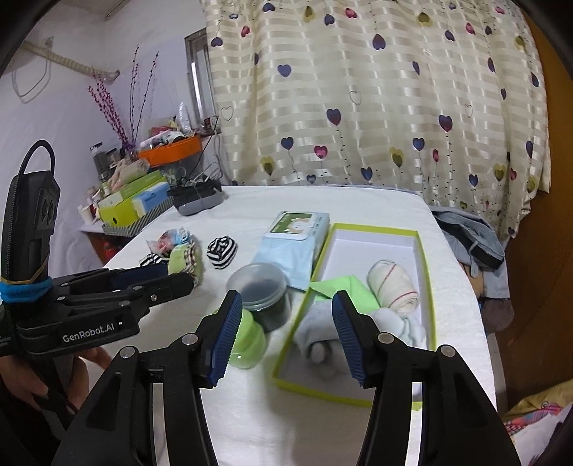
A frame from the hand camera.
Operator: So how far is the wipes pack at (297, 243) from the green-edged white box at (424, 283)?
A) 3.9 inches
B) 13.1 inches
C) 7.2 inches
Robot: C) 7.2 inches
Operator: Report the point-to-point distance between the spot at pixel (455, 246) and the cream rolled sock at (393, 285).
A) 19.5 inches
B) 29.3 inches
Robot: A) 19.5 inches
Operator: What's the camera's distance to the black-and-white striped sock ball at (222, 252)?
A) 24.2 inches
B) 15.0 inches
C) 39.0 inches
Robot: B) 15.0 inches
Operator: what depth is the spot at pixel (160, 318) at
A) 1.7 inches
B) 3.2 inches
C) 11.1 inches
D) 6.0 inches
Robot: C) 11.1 inches
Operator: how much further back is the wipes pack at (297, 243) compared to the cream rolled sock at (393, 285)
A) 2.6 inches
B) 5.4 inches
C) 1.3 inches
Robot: A) 2.6 inches
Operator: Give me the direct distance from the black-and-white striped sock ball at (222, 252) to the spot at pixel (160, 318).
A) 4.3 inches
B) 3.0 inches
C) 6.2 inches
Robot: C) 6.2 inches
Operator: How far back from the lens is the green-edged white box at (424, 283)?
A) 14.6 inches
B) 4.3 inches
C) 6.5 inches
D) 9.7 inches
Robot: D) 9.7 inches
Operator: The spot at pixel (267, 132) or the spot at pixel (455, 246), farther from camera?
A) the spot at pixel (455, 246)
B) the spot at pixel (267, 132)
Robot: B) the spot at pixel (267, 132)
